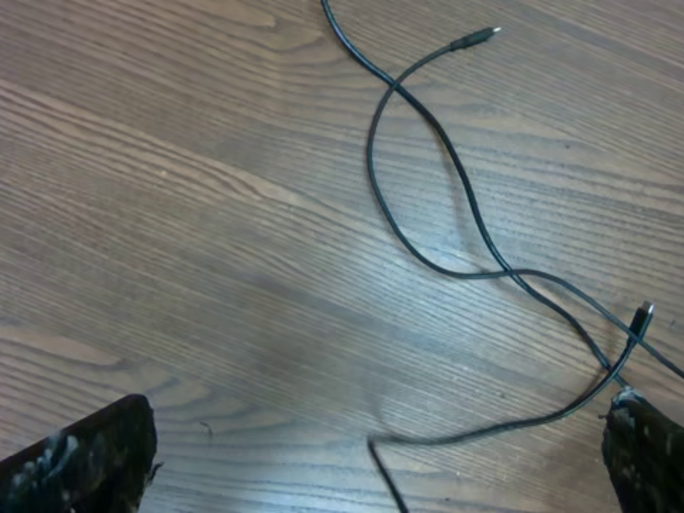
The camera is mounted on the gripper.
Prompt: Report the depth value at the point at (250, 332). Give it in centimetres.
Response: 35.4 centimetres, roughly.

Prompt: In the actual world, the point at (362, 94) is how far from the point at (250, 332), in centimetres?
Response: Roughly 20.3 centimetres.

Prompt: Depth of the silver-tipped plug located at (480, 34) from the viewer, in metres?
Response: I'd estimate 0.364 metres.

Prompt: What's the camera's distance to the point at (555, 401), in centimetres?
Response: Around 35.0 centimetres.

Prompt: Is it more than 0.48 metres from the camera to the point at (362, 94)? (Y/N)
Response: N

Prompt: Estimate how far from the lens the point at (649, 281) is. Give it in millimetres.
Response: Roughly 354 millimetres.

